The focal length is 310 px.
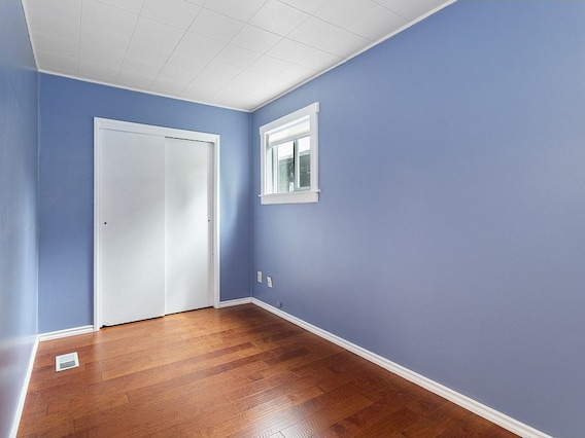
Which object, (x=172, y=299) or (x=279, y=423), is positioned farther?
(x=172, y=299)

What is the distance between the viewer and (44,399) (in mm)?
1942

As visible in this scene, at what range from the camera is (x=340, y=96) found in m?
2.80

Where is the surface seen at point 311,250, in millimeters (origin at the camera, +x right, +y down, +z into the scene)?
(192, 324, 3169)

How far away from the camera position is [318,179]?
304 cm

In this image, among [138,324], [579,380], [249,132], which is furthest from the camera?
[249,132]

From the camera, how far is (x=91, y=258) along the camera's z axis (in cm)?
310

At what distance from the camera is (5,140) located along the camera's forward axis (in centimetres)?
147

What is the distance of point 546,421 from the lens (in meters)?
1.64

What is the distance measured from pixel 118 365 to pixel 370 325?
206cm

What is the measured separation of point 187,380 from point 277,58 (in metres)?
2.71

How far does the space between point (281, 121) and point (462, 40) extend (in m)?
1.96

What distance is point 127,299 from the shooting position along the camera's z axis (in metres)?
3.32

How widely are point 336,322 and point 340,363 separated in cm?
44

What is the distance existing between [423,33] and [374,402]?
2495 mm

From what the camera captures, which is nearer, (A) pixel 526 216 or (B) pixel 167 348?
(A) pixel 526 216

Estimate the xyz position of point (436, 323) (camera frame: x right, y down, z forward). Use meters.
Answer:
(0.97, 0.71, 2.12)

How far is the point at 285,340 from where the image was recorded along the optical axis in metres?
2.92

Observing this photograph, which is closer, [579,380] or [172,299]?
[579,380]

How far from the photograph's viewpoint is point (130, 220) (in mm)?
3332

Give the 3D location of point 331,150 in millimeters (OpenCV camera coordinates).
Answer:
(360, -645, 2906)

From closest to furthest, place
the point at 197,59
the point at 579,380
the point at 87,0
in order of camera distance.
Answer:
the point at 579,380
the point at 87,0
the point at 197,59

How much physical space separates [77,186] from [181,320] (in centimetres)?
180
